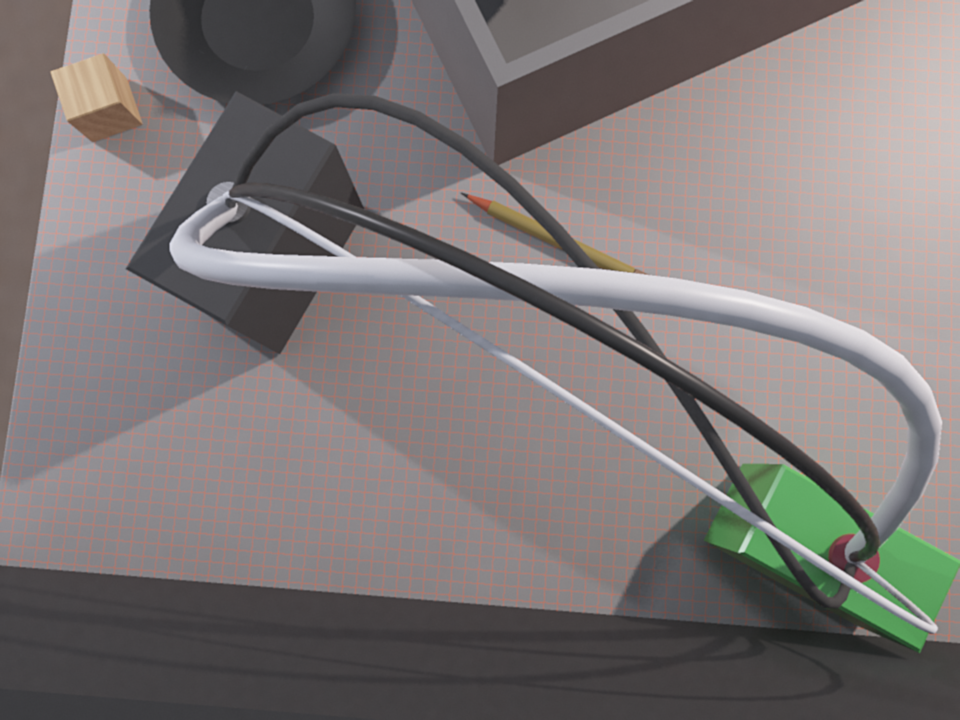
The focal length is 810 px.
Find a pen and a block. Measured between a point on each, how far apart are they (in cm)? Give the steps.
Pen: pixel (542, 235), depth ≈ 53.7 cm
Block: pixel (96, 98), depth ≈ 51.9 cm
Gap across the image ≈ 30.0 cm
Depth gap = 53.7 − 51.9 = 1.8 cm
Total distance = √(gap across the image² + depth gap²) = √(30.0² + 1.8²) = 30.1 cm
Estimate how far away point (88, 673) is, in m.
0.303
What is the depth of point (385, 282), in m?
0.277
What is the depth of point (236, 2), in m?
0.562
